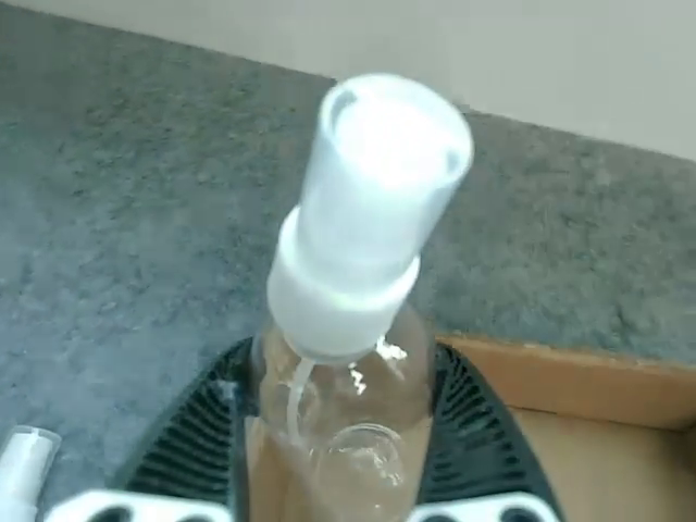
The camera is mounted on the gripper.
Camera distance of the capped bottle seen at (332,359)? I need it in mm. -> About 95 mm
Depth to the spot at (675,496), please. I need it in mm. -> About 167 mm
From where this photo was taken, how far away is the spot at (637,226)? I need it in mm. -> About 244 mm
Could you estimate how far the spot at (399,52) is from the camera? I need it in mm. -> About 306 mm
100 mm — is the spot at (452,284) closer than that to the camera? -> No
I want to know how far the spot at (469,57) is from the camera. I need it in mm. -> About 289 mm
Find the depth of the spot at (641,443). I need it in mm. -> About 179 mm
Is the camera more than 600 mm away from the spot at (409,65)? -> No
